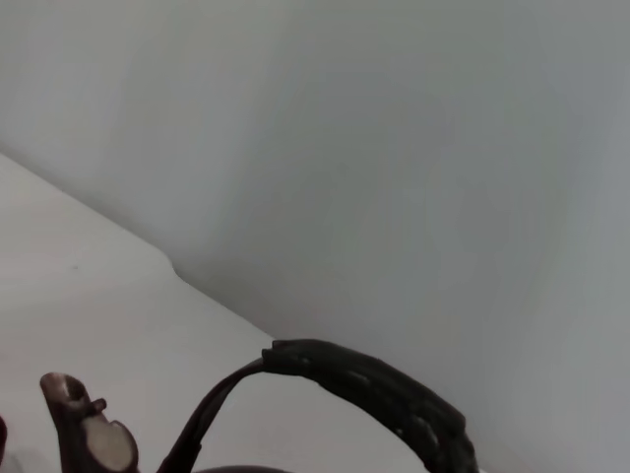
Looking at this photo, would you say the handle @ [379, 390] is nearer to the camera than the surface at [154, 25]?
yep
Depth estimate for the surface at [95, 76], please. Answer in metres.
0.654
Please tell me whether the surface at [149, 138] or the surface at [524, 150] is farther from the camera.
surface at [149, 138]
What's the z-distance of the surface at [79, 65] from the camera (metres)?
0.667
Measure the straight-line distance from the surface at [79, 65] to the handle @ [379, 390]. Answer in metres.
0.628
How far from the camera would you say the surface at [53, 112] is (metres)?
0.701
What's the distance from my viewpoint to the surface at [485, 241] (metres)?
0.440
